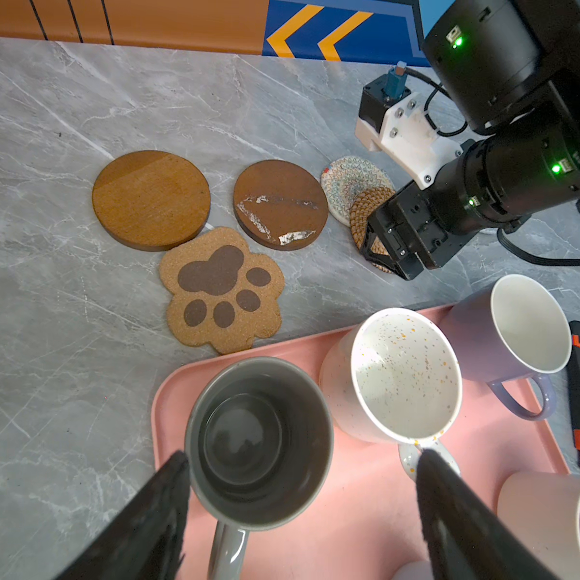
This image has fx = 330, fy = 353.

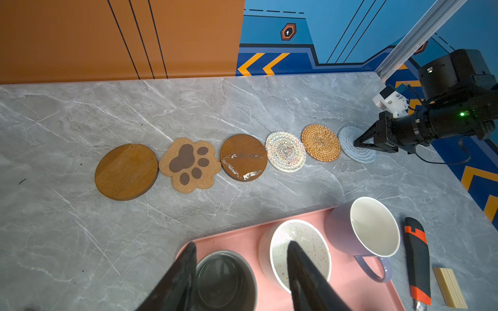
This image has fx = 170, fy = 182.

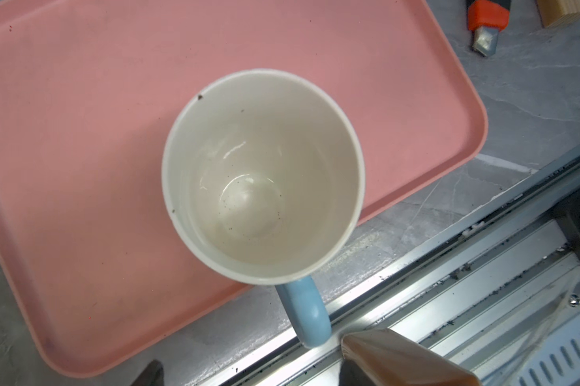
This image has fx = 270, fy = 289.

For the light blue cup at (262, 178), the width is 0.079 m.
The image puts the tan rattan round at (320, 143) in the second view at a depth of 0.456 m.
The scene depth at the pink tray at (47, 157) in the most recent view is 0.207 m.
